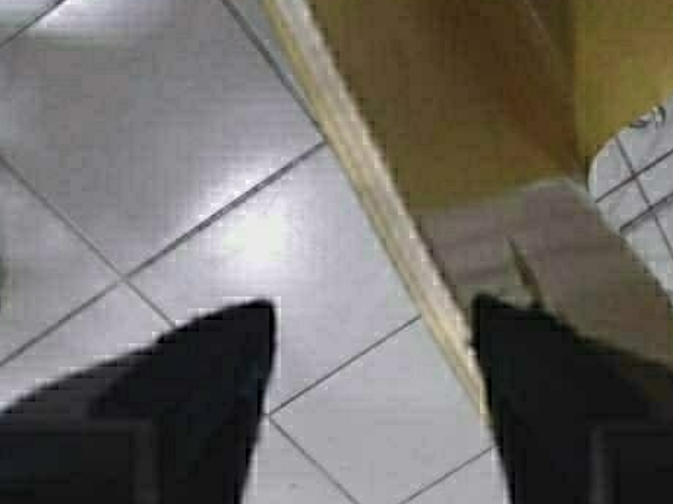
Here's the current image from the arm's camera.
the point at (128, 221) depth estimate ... 1086 mm
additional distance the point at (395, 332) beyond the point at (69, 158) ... 175 mm
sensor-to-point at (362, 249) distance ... 1145 mm
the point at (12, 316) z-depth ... 1123 mm
